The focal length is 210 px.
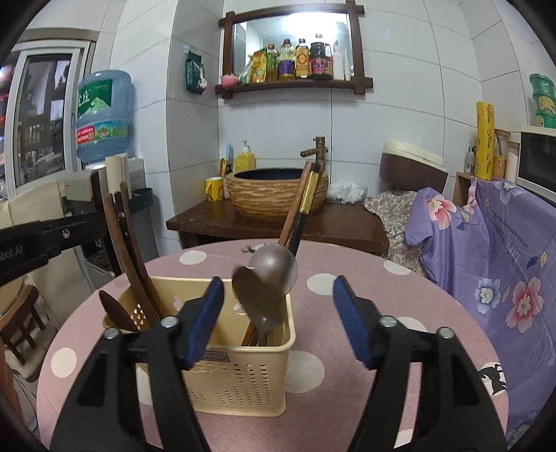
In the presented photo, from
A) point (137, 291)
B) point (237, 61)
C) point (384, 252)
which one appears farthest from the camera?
point (237, 61)

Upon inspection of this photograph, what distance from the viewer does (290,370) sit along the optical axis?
225 millimetres

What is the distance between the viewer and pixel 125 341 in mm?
61

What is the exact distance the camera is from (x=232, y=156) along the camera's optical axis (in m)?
1.06

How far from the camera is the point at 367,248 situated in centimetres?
56.9

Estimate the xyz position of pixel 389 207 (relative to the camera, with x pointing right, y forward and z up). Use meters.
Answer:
(0.427, 0.741, 0.066)

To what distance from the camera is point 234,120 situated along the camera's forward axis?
3.274 ft

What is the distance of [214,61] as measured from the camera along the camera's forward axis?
85.3cm

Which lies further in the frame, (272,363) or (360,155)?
(360,155)

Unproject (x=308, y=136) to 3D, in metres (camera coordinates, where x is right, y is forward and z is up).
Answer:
(0.143, 0.942, 0.417)

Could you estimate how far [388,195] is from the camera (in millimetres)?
779

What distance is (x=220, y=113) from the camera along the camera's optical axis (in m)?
1.00

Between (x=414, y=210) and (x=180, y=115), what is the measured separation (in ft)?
3.05

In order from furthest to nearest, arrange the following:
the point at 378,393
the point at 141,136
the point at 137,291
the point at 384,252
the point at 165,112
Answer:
the point at 141,136, the point at 165,112, the point at 384,252, the point at 137,291, the point at 378,393

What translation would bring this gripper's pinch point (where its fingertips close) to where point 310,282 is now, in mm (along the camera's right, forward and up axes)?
(62, 277, -76)

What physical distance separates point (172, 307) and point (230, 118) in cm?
104.8

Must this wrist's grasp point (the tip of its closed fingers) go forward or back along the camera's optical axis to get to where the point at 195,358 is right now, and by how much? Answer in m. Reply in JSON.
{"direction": "back", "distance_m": 0.065}

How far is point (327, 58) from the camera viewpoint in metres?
0.69

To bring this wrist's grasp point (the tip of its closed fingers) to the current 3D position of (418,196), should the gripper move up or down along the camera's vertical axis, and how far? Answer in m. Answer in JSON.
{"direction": "up", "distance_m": 0.126}

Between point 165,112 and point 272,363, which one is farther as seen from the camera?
point 165,112

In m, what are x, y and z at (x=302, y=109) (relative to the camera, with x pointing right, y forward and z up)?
(0.111, 0.902, 0.544)

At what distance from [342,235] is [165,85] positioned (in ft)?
2.77

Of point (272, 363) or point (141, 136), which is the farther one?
point (141, 136)

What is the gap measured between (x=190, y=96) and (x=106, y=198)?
2.809ft

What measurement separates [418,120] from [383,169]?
36.2 cm

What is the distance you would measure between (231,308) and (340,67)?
97.4 cm

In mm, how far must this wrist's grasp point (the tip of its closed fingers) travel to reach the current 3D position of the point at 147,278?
126
